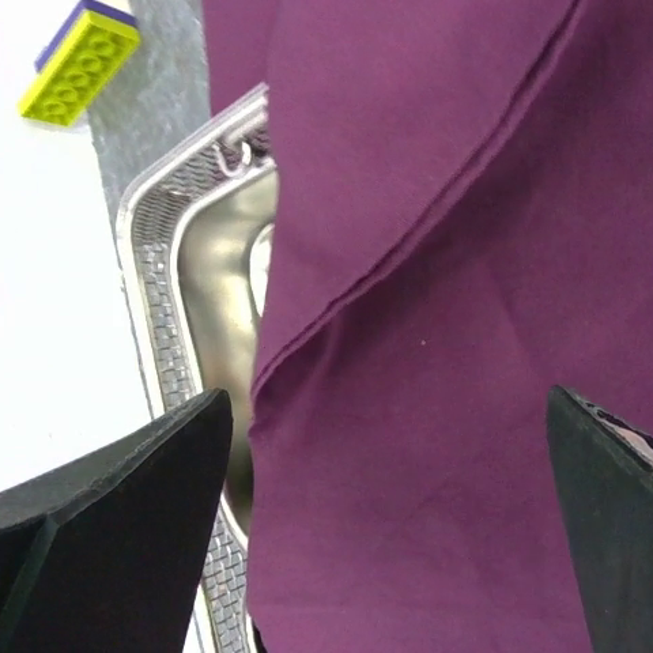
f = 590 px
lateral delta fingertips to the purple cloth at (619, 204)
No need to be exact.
Right: 0.06 m

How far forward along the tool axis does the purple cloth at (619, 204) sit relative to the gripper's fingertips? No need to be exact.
Approx. 0.04 m

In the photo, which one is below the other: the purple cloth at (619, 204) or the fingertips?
The fingertips

